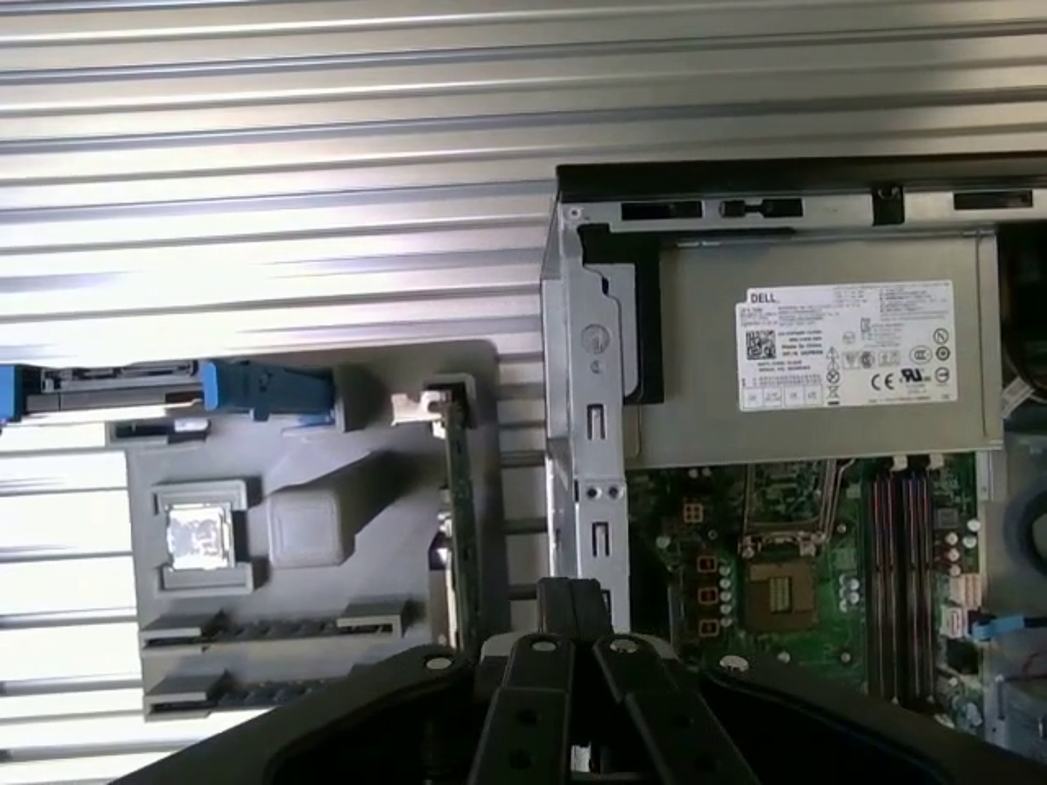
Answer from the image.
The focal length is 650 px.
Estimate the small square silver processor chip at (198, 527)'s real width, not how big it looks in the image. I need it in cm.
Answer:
3.6 cm
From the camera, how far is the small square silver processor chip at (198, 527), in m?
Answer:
0.360 m
